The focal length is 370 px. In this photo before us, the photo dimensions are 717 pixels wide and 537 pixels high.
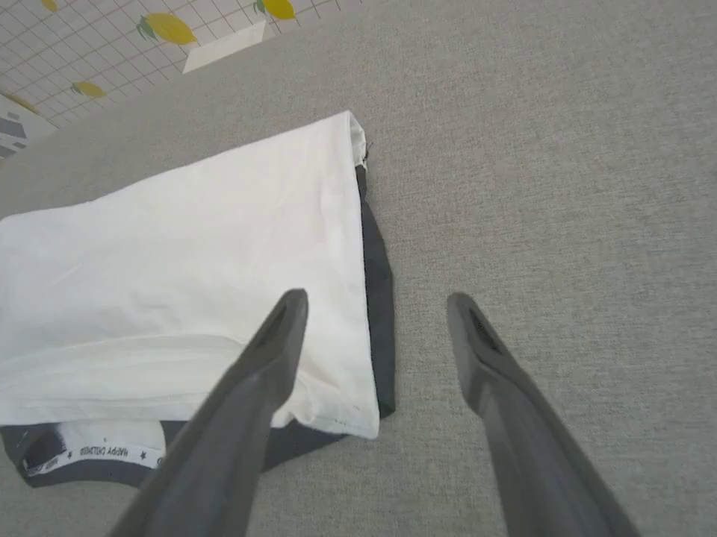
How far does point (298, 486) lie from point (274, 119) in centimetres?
24.5

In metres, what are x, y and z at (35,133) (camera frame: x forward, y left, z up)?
(1.138, 1.019, 0.426)

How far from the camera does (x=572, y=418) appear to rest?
145mm

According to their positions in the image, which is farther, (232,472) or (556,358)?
(556,358)

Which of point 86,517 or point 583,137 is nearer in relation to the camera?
point 583,137

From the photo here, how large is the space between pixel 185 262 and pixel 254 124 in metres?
0.125

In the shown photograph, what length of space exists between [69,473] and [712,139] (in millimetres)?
401

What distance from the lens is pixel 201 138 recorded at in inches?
12.13

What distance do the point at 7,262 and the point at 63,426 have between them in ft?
0.456

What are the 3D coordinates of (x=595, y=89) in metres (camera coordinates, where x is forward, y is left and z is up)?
(0.192, -0.128, 0.097)

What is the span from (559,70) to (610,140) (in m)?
0.058

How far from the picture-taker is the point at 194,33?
2.733 feet

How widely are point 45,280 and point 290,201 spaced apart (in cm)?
19.6

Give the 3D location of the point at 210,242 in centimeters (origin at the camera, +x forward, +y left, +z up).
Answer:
(23.5, 9.3, 1.6)

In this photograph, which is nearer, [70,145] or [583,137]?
[583,137]

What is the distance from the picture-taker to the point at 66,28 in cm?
82.1

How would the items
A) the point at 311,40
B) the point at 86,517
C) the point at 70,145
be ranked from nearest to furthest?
the point at 86,517
the point at 311,40
the point at 70,145

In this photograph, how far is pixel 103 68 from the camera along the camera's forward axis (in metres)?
0.926

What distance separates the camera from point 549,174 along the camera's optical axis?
182 mm

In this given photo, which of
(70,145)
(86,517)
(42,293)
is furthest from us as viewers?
(70,145)

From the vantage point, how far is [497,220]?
183mm

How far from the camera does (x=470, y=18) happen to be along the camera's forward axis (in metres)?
0.253

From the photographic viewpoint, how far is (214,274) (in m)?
0.216
